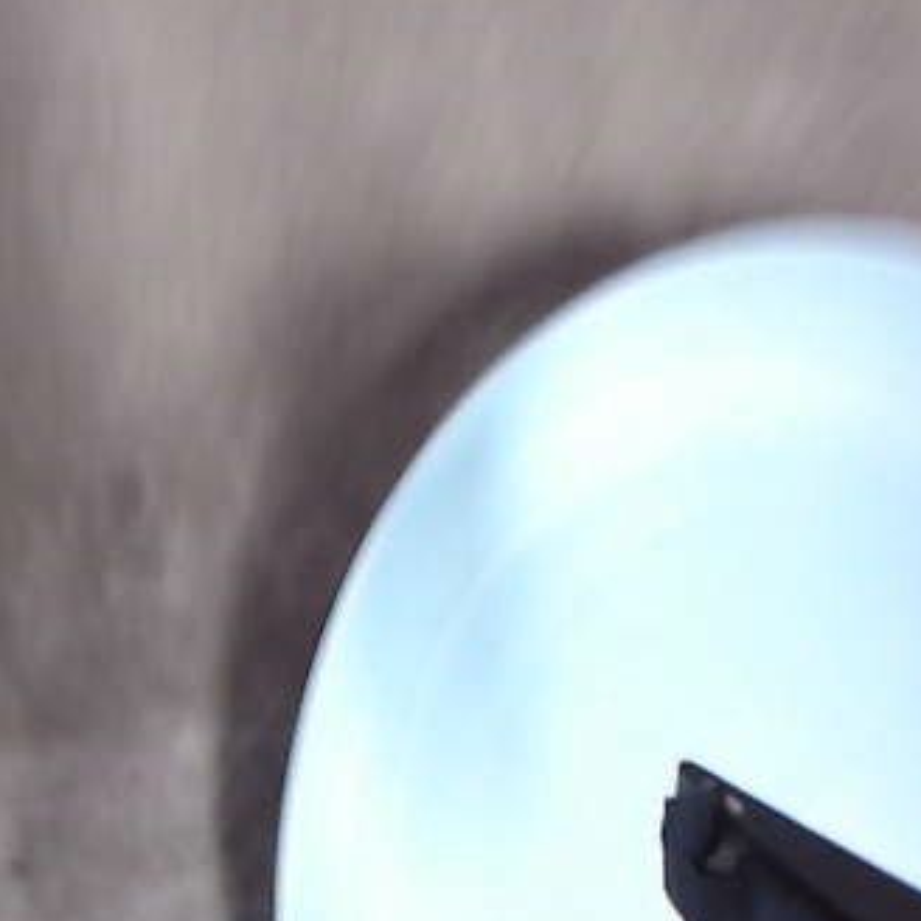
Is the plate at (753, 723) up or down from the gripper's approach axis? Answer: down
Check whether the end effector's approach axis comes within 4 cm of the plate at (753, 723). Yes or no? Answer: No.
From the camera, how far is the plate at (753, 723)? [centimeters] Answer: 21.6
